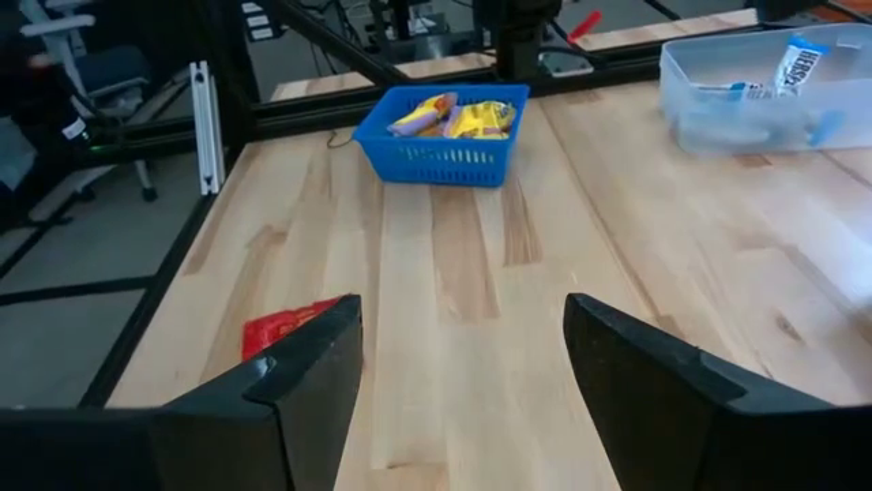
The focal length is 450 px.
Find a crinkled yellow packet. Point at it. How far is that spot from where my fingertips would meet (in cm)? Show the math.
Where the fingertips would meet: at (477, 318), depth ≈ 10.9 cm
Crinkled yellow packet: at (480, 120), depth ≈ 43.0 cm
Forward = object depth - fingertip depth = 43.0 - 10.9 = 32.1 cm
Right of the fingertips ≈ 3.4 cm
Down from the fingertips ≈ -13.7 cm
Distance = √(forward² + right² + down²) = √(32.1² + 3.4² + (-13.7)²) = 35.1 cm
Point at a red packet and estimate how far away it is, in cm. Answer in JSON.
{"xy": [265, 329], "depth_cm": 32.3}
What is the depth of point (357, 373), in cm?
9.5
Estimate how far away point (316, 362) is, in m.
0.07
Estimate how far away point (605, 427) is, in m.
0.09
